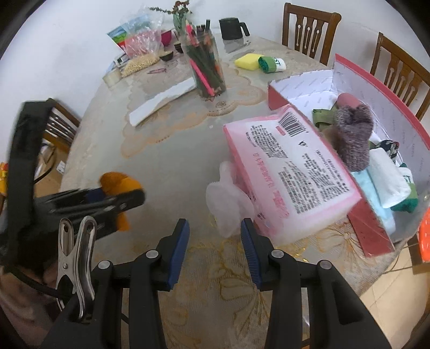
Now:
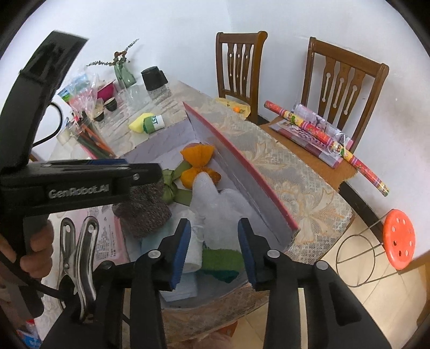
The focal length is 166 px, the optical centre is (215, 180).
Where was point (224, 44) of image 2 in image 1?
[291, 15]
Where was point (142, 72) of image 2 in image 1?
[220, 21]
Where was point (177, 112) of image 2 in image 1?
[289, 62]
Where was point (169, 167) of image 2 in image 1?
[322, 109]
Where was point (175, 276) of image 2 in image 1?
on the gripper
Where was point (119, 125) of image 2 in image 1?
hidden
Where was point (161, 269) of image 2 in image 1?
on the gripper
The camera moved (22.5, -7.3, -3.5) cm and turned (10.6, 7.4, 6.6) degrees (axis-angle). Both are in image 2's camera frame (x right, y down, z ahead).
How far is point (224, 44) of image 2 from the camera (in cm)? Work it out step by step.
Match in image 1: (291, 15)
Lens distortion: too large to triangulate
Estimated depth ~ 83.1 cm
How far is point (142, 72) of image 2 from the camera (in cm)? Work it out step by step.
Match in image 1: (220, 21)
Lens distortion: too large to triangulate
Estimated depth ~ 58.9 cm
